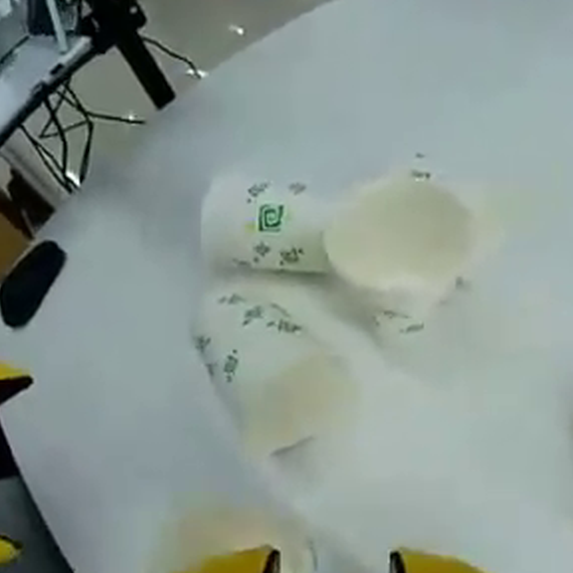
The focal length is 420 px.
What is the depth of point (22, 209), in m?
1.550
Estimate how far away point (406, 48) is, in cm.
39.7
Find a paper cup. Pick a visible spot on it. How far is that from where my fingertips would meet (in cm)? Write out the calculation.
Where the fingertips would meet: pixel (366, 520), depth ≈ 12.8 cm
Paper cup: pixel (285, 390), depth ≈ 20.6 cm
Ahead = object depth - fingertip depth = 20.6 - 12.8 = 7.8 cm
Right of the fingertips ≈ -3.4 cm
Down from the fingertips ≈ -3.5 cm
Straight-line distance = √(ahead² + right² + down²) = √(7.8² + (-3.4)² + (-3.5)²) = 9.2 cm
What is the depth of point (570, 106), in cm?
31.7
